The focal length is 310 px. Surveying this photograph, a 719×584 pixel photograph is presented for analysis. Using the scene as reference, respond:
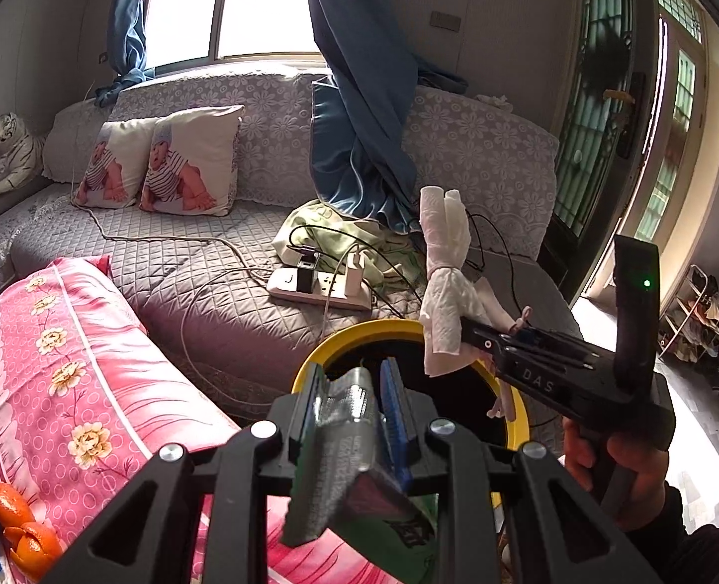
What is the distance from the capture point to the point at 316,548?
0.541 ft

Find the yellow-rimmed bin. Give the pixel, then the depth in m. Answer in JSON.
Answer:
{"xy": [344, 343], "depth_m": 0.366}

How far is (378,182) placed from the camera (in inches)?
32.00

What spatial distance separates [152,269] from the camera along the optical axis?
22.80 inches

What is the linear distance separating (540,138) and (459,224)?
0.896m

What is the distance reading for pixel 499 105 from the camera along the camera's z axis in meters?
0.881

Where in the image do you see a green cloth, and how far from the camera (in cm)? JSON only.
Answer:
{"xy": [344, 236], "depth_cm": 65.3}

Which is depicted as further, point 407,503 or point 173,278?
point 173,278

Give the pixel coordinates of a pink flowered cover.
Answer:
(52, 356)

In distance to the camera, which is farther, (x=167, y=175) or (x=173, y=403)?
(x=167, y=175)

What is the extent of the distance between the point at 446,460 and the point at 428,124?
0.979m

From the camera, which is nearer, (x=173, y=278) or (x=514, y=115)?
(x=173, y=278)

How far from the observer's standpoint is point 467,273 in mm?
774

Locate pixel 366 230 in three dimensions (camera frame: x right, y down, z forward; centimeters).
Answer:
(1.6, -14.0, 68.7)

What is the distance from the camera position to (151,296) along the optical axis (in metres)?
0.528

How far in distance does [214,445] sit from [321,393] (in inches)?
8.01

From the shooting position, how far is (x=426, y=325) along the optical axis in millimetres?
231

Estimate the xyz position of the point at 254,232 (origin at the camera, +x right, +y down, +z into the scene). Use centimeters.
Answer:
(-28.9, -16.5, 79.8)

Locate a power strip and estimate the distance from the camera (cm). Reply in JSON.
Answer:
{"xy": [321, 288], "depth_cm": 57.3}

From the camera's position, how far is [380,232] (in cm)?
69.8

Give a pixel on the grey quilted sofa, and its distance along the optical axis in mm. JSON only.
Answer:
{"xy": [191, 255], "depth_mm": 659}

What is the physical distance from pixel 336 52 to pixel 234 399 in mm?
962
